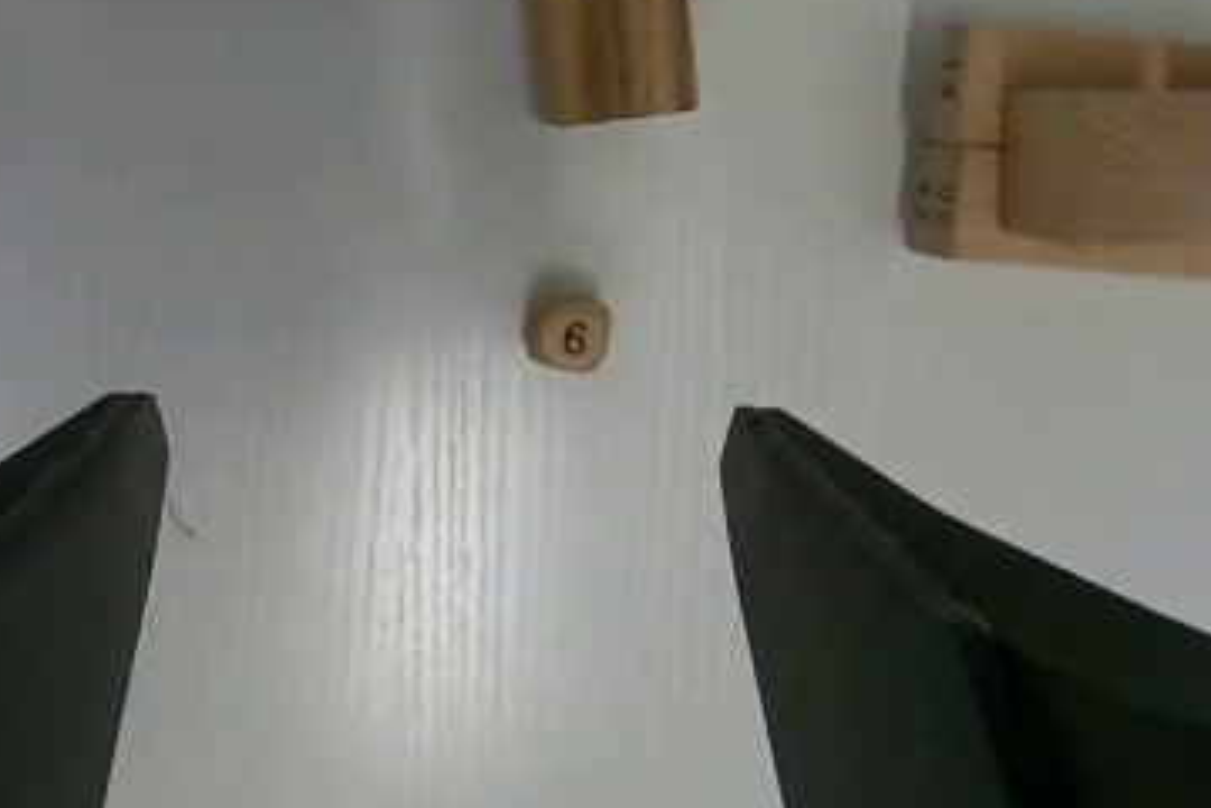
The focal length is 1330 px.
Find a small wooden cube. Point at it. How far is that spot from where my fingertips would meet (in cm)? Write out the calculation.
Where the fingertips would meet: pixel (430, 455), depth ≈ 14.9 cm
Small wooden cube: pixel (1108, 163), depth ≈ 25.3 cm
Ahead = object depth - fingertip depth = 25.3 - 14.9 = 10.4 cm
Right of the fingertips ≈ 12.8 cm
Down from the fingertips ≈ -4.1 cm
Straight-line distance = √(ahead² + right² + down²) = √(10.4² + 12.8² + (-4.1)²) = 17.0 cm
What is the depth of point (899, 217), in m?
0.301
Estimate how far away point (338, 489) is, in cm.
29.8
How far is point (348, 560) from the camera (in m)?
0.301
